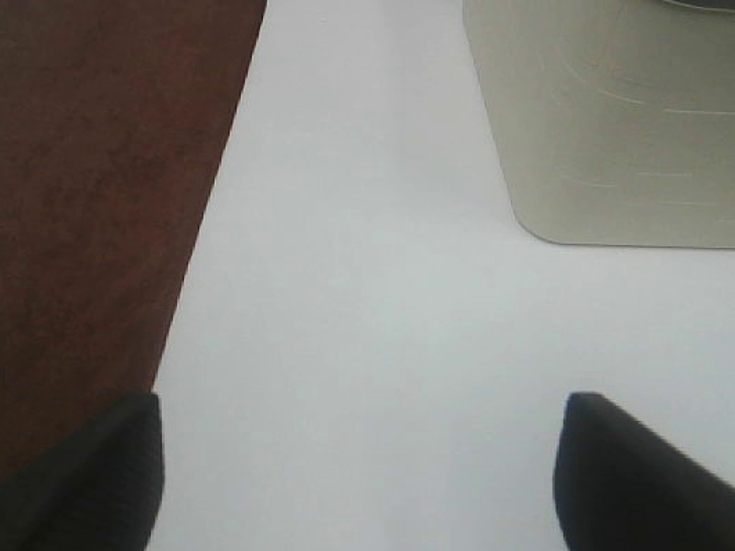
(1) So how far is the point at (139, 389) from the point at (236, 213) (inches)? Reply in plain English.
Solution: Straight-line distance, the point at (139, 389) to the point at (236, 213): 5.4 in.
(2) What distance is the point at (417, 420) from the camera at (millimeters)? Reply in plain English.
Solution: The point at (417, 420) lies at roughly 382 mm from the camera.
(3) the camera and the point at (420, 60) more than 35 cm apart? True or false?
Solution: True
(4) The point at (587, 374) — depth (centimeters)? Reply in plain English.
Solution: In camera coordinates, the point at (587, 374) has a depth of 41.0 cm.
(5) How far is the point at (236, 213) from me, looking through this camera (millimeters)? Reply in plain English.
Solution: Seen from the camera, the point at (236, 213) lies at a depth of 462 mm.
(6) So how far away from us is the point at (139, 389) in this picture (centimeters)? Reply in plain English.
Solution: From where the picture was taken, the point at (139, 389) is about 37.8 cm away.
